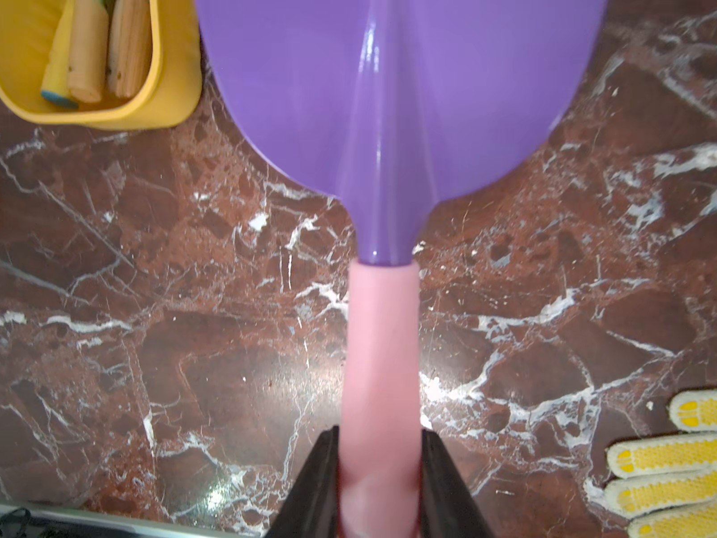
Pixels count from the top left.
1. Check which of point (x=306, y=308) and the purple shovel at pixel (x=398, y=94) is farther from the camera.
point (x=306, y=308)
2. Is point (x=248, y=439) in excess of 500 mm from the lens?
Nope
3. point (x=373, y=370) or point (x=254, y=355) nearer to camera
point (x=373, y=370)
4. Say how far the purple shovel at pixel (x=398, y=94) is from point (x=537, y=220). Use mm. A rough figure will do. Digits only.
244
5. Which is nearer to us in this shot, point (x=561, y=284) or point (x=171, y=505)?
point (x=561, y=284)
